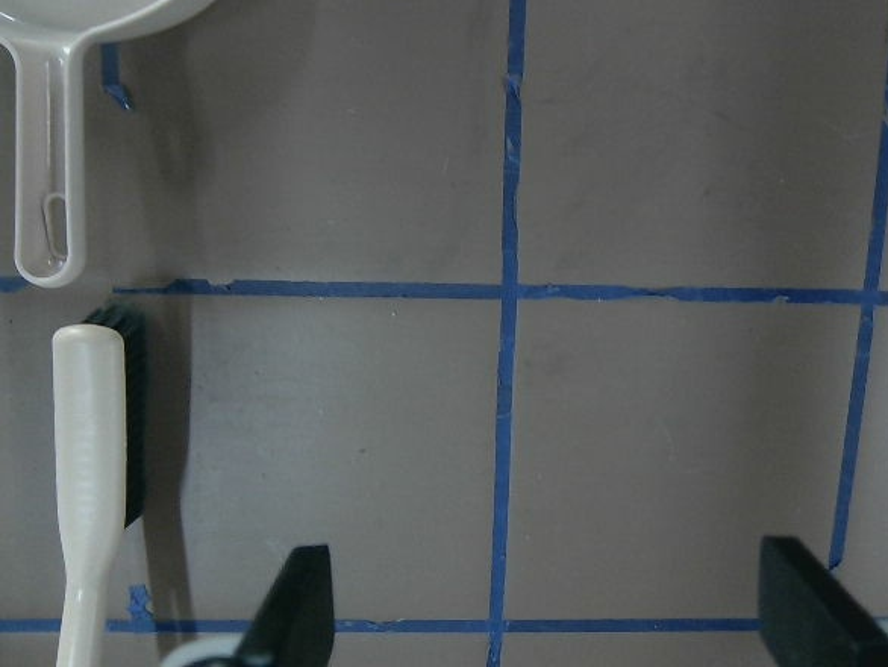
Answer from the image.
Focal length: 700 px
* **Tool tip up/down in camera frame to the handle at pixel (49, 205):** up
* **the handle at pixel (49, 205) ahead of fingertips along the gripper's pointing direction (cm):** 23.6
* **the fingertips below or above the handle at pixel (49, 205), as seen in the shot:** below
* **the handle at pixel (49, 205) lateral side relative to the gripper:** left
